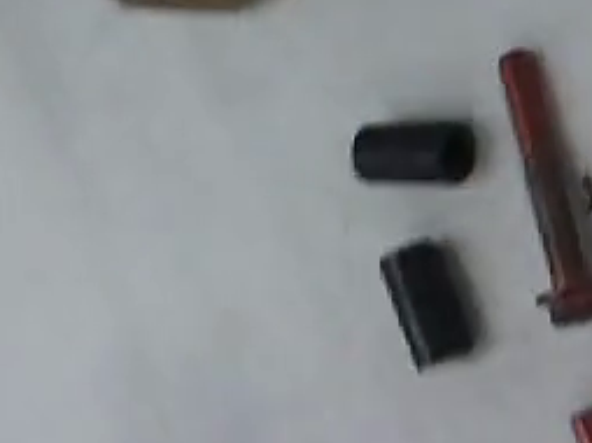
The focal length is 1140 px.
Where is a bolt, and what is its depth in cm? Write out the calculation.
Location: (581, 294)
Opposite edges: (502, 60), (583, 320)
Span in pixels = √((583 − 502)² + (320 − 60)²) = 272 px
Real span ≈ 7.5 cm
Distance from the camera = focal length × real span / span in pixels = 1140 × 7.5 / 272 = 31.4 cm
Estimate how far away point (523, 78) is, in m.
0.313
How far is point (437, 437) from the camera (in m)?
0.354
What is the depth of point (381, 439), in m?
0.371
